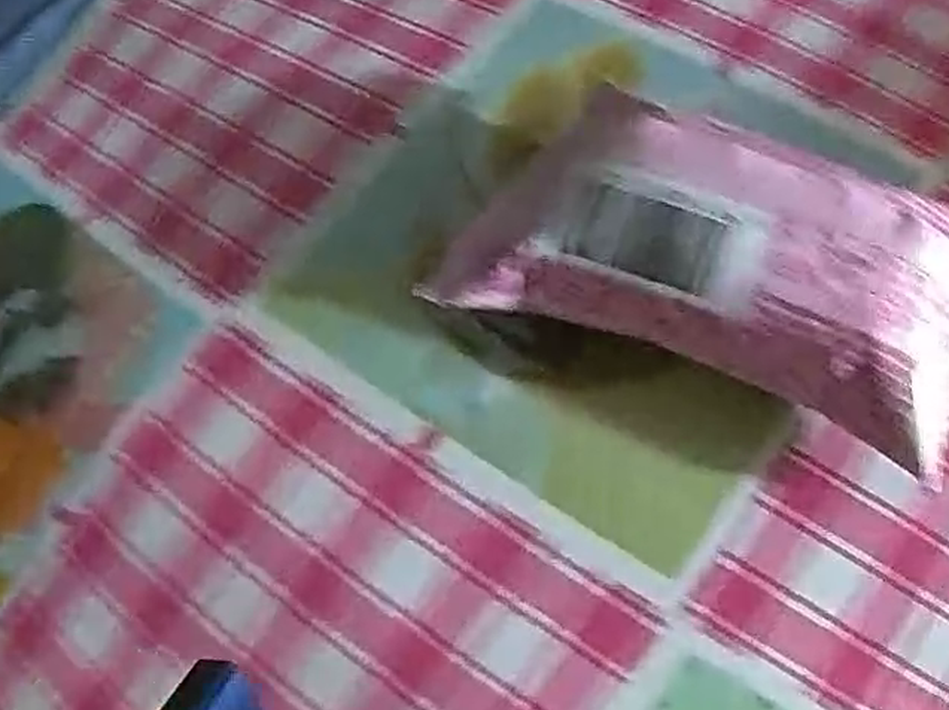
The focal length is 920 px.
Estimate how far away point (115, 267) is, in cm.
20.8
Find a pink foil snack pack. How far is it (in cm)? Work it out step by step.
Position in the image: (729, 277)
Opposite edges: (685, 358), (764, 138)
Apparent size = sqrt((764 - 685)^2 + (358 - 138)^2) = 234 px
Physical size ≈ 4.5 cm
Depth = focal length * physical size / apparent size = 920 * 4.5 / 234 = 17.7 cm
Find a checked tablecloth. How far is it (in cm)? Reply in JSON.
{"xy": [370, 560], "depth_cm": 17.8}
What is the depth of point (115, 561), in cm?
17.9
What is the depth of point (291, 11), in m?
0.237
